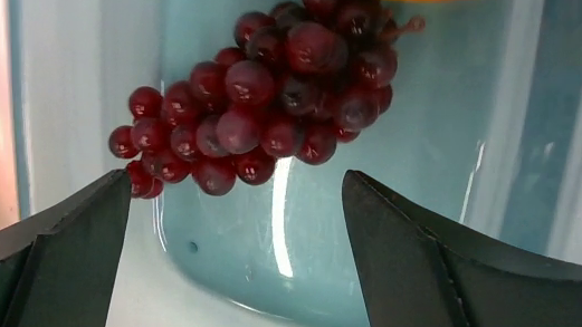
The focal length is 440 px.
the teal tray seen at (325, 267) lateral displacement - Right by 5.1 cm.
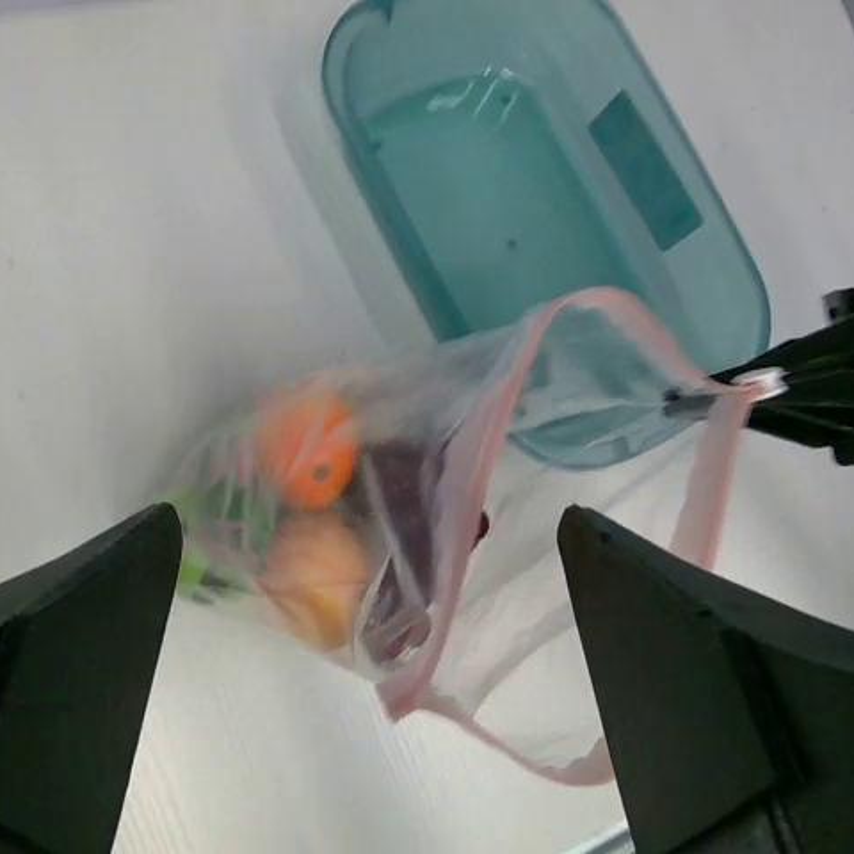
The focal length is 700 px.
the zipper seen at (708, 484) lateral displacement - Right by 12.5 cm.
